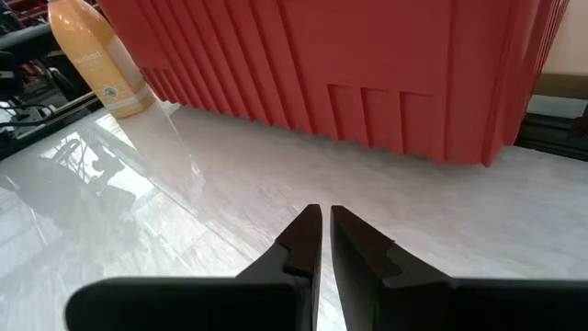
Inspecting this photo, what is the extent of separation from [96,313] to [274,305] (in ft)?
0.069

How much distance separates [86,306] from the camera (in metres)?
0.035

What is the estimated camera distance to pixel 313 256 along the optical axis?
68 millimetres

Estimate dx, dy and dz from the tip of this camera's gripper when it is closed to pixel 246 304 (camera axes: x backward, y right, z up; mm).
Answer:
(75, -17, 3)

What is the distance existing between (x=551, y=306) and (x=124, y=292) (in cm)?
5.0

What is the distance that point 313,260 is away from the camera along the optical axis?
0.066 metres

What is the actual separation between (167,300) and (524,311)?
4.2 centimetres

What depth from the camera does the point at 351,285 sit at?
73mm

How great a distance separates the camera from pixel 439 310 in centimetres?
3.7

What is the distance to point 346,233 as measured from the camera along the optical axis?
0.262 ft

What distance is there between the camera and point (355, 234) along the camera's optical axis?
0.078m

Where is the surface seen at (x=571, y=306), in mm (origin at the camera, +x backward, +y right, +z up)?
(-35, 32, -16)

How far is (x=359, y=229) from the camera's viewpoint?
0.270ft

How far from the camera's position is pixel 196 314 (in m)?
0.035

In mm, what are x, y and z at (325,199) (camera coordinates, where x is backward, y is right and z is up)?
(-238, 21, -26)

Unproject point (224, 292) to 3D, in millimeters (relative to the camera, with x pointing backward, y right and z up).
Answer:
(-34, -9, -14)

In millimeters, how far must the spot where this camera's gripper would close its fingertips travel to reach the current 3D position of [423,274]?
52

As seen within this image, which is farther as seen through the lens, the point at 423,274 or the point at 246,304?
the point at 423,274
